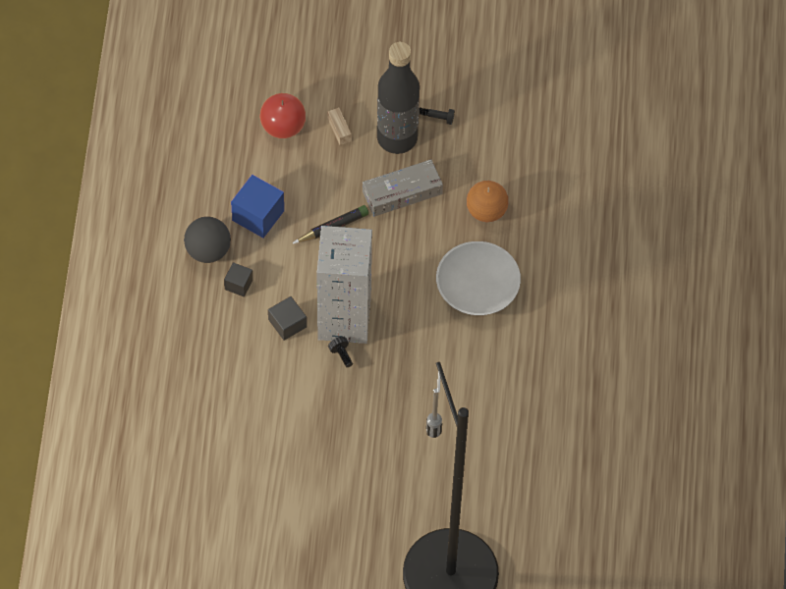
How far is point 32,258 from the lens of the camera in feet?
17.716

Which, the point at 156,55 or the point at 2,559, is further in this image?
the point at 2,559

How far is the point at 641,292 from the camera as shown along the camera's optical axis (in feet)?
14.781

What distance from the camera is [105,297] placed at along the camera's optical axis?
448.8 centimetres

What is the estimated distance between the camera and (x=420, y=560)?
4287mm

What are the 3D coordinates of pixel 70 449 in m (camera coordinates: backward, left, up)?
(-4.374, 0.447, -0.214)

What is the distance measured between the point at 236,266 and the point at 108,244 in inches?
7.66

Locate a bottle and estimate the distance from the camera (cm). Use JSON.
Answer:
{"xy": [398, 102], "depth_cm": 448.5}

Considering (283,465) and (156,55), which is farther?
(156,55)

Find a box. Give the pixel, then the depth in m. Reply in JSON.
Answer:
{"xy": [344, 284], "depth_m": 4.309}

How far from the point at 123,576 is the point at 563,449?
63.4cm

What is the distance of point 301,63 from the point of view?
15.354ft

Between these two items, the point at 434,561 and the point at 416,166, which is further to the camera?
the point at 416,166

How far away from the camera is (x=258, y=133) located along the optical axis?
4.622 meters

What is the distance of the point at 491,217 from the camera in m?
4.522

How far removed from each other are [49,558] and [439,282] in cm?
67.9

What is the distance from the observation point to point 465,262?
4.515m

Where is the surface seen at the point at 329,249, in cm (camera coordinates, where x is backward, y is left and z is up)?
(-430.2, 8.6, 6.1)

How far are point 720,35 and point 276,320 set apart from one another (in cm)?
82.6
